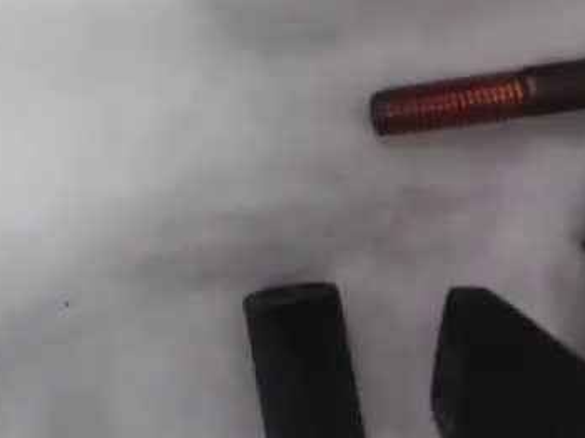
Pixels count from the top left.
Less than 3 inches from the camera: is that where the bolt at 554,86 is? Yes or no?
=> No.
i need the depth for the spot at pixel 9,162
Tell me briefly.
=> I'd say 6.3 inches.
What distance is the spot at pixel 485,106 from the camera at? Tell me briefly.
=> Roughly 6.4 inches.
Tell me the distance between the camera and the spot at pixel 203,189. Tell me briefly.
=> It's about 6.5 inches away.
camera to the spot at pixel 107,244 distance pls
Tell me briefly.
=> 6.4 inches from the camera.
